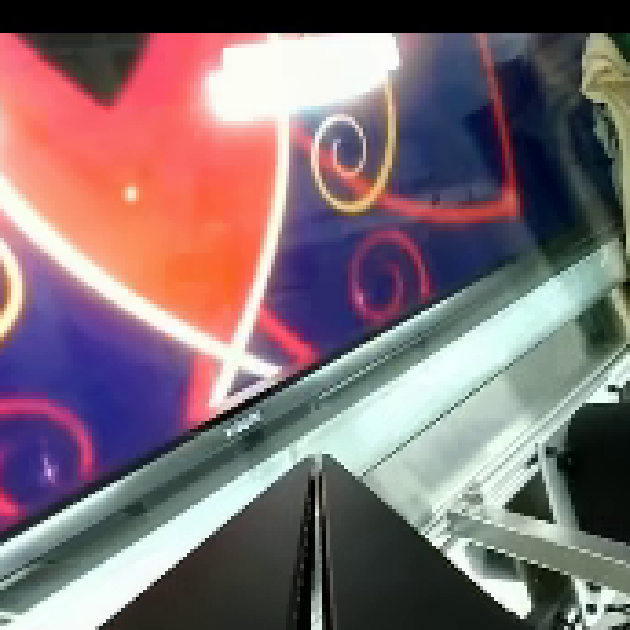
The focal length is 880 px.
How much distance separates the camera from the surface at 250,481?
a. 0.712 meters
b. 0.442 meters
b
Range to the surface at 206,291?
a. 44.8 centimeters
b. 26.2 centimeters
a
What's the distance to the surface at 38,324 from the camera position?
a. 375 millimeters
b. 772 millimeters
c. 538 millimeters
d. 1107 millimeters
a
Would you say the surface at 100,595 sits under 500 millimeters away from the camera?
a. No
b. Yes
b
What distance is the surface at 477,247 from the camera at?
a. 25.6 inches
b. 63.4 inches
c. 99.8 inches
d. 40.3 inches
a
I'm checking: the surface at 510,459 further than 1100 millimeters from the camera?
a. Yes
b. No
b
